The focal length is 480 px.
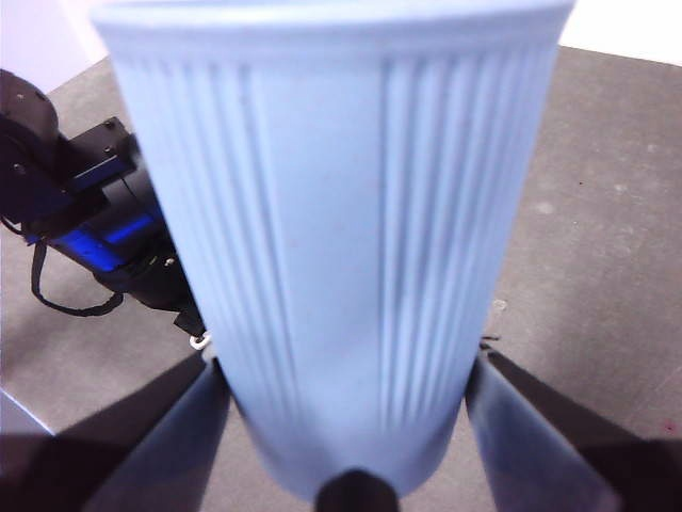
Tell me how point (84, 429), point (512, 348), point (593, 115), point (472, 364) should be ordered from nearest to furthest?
point (84, 429) < point (472, 364) < point (512, 348) < point (593, 115)

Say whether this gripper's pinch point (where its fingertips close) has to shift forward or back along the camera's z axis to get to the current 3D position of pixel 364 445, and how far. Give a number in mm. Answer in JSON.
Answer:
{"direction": "back", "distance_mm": 32}

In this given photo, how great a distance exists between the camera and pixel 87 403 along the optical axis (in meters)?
0.427

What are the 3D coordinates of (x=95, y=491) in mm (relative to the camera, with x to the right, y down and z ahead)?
(-36, 33, 68)

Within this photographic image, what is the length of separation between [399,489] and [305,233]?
80 millimetres

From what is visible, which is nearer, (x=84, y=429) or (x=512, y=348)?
(x=84, y=429)

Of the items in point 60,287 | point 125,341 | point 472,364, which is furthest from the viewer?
point 60,287

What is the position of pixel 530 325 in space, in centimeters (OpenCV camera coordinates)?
(16.2, 6.4, 43.3)

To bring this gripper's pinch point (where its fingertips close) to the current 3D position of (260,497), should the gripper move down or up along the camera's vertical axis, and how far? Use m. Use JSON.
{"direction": "down", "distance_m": 0.158}

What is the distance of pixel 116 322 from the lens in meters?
0.479

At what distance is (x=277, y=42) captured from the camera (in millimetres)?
53

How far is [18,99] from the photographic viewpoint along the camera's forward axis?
0.884ft

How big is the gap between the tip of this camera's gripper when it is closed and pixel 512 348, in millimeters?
325

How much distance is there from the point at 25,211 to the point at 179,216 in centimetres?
27.2

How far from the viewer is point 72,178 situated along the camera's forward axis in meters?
0.293

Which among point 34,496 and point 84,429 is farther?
point 84,429

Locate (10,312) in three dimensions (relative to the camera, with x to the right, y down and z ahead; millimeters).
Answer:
(-352, 60, 500)

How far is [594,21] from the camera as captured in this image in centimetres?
66.7

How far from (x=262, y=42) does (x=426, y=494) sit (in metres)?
0.369

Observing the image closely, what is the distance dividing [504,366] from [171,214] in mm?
79

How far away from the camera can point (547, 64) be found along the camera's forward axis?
0.210 feet

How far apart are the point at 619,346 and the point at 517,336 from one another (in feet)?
0.272

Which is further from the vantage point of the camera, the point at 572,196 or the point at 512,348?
the point at 572,196

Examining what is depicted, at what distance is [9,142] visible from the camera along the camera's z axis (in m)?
0.257

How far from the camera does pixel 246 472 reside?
0.378m

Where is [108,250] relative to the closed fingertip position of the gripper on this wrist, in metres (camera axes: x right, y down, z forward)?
(-0.167, -0.029, 0.202)

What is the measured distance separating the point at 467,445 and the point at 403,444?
0.985ft
